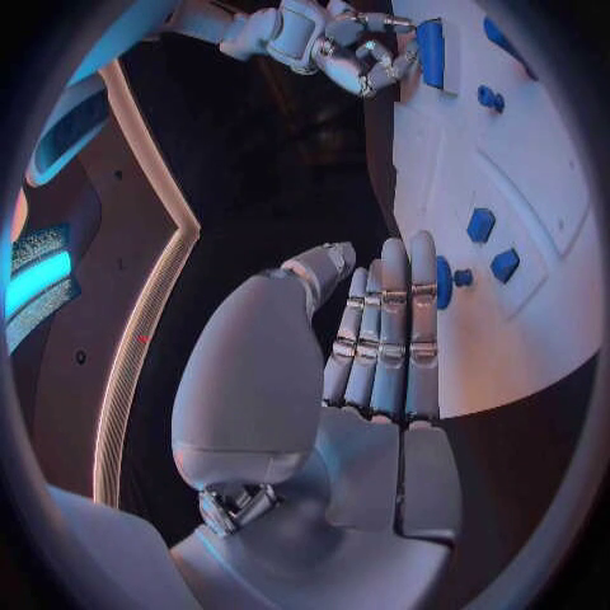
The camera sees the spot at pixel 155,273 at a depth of 100.4 centimetres.
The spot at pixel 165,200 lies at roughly 107.0 centimetres from the camera.
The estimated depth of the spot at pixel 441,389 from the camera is 19.3 centimetres.
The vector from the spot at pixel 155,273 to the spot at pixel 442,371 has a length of 159.2 centimetres.
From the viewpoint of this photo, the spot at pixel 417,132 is 17.6 centimetres away.
